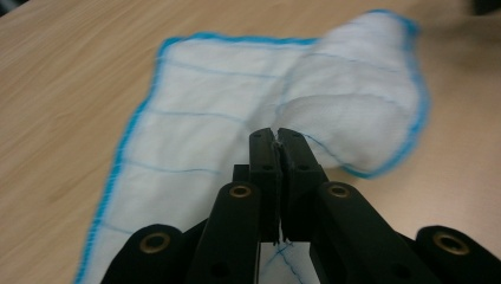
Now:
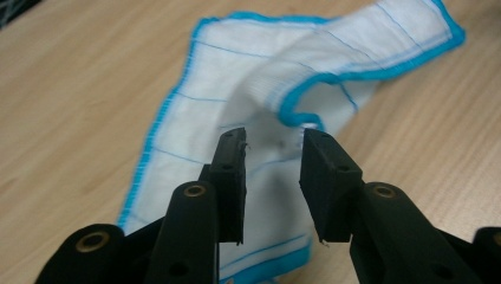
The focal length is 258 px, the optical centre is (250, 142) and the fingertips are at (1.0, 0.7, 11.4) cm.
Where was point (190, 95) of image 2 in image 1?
[158, 109]
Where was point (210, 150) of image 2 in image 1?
[179, 160]
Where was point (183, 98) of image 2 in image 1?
[151, 113]
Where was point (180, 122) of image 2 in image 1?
[149, 135]
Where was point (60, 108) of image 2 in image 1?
[27, 119]
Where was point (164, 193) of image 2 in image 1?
[135, 201]
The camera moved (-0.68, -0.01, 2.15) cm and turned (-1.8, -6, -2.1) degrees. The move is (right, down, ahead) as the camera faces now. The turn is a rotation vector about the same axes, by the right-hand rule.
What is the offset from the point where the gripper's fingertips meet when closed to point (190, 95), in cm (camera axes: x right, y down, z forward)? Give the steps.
Same point in image 1: (158, 109)
Lens distortion: small
Without the rotation = (158, 109) rotated by (1.8, 6, 2.1) degrees = (188, 99)
Parallax in y = 99 - 95 = 4 px, too small to triangulate
Depth ≈ 19.5 cm
Right of the camera = (x - centre x) * depth / focal length = (190 - 250) * 19.5 / 258 = -4.5 cm
Down from the camera = (y - centre y) * depth / focal length = (95 - 142) * 19.5 / 258 = -3.6 cm
Offset = (right, down, depth) - fingertips = (-4.5, -3.6, 19.5) - (1.0, 0.7, 11.4) = (-5.5, -4.3, 8.1) cm
Is that point where the fingertips would close? no
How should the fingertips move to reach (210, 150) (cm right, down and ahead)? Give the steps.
Same point in image 1: (179, 160)
Lens distortion: small
Without the rotation = (179, 160) rotated by (1.8, 6, 2.1) degrees = (207, 149)
Parallax in x = 207 - 210 = -3 px, too small to triangulate
Depth ≈ 17.2 cm
Right of the camera = (x - centre x) * depth / focal length = (210 - 250) * 17.2 / 258 = -2.7 cm
Down from the camera = (y - centre y) * depth / focal length = (150 - 142) * 17.2 / 258 = 0.5 cm
Offset = (right, down, depth) - fingertips = (-2.7, 0.5, 17.2) - (1.0, 0.7, 11.4) = (-3.7, -0.2, 5.8) cm
Is that point where the fingertips would close? no
